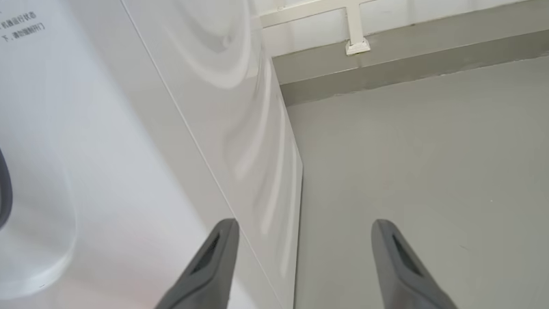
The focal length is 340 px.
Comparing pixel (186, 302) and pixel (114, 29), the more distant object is pixel (114, 29).
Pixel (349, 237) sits 58.0 centimeters from the camera.
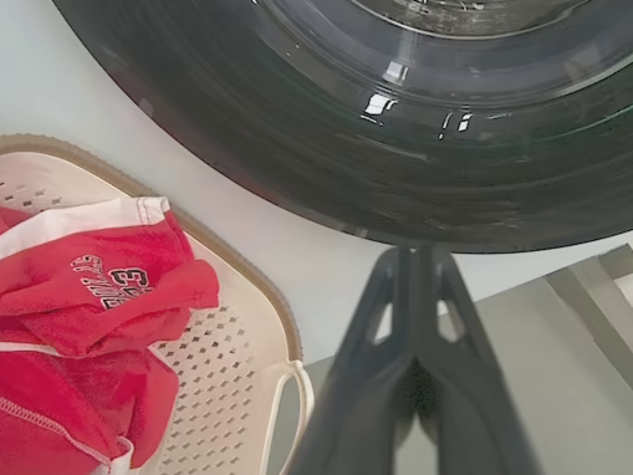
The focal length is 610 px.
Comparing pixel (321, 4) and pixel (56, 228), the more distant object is pixel (56, 228).
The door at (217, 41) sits 35.5 centimeters from the camera.
